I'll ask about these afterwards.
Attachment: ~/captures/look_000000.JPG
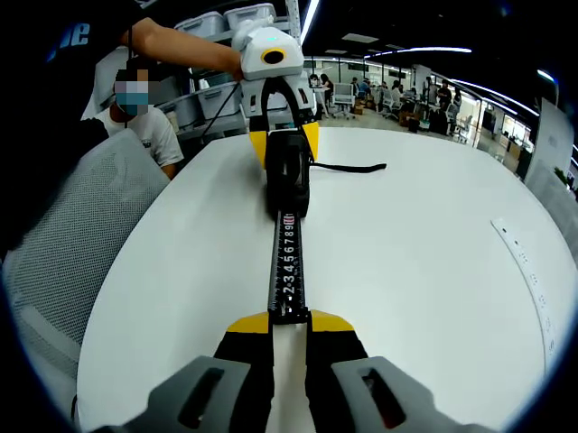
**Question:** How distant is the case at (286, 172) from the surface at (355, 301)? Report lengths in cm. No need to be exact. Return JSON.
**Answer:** {"result_cm": 13}

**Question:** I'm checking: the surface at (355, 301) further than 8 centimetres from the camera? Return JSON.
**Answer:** {"result": true}

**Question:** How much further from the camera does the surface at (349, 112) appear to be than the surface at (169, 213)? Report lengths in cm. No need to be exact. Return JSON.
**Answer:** {"result_cm": 355}

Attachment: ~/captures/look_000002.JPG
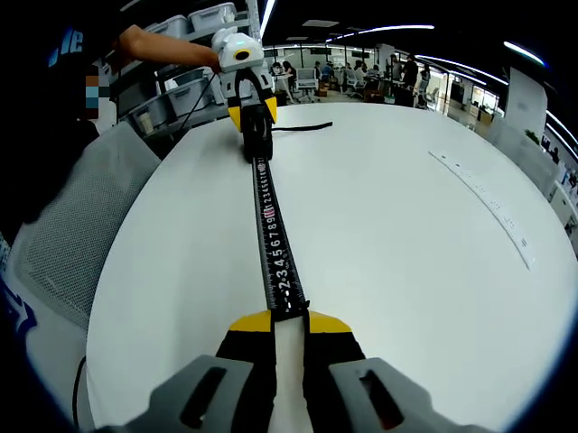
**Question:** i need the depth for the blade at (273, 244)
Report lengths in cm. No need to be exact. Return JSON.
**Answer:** {"result_cm": 16}

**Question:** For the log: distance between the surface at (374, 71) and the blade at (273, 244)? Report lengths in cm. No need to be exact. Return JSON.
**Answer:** {"result_cm": 565}

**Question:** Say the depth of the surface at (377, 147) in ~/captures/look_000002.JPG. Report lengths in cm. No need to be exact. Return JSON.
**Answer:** {"result_cm": 30}

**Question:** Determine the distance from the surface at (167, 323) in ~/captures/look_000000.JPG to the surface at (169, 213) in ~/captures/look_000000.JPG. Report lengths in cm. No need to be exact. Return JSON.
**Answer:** {"result_cm": 18}

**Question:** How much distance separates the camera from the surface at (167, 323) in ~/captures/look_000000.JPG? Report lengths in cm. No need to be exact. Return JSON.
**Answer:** {"result_cm": 12}

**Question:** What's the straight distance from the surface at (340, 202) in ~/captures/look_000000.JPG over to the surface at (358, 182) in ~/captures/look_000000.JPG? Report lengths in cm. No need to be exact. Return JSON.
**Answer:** {"result_cm": 6}

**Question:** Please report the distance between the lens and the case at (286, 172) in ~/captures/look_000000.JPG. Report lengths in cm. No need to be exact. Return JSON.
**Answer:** {"result_cm": 18}

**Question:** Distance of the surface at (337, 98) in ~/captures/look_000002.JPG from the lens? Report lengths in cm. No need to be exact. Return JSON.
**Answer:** {"result_cm": 378}

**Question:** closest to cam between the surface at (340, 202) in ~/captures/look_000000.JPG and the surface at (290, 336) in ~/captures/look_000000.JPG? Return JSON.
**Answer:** {"result": "surface at (290, 336) in ~/captures/look_000000.JPG"}

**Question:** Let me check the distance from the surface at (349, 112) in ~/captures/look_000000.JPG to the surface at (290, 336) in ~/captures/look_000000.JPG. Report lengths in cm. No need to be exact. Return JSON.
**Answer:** {"result_cm": 474}

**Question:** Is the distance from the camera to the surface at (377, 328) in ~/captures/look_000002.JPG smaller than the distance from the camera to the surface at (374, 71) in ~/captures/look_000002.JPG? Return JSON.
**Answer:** {"result": true}

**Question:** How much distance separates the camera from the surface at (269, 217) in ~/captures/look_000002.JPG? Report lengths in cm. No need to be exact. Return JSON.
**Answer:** {"result_cm": 18}

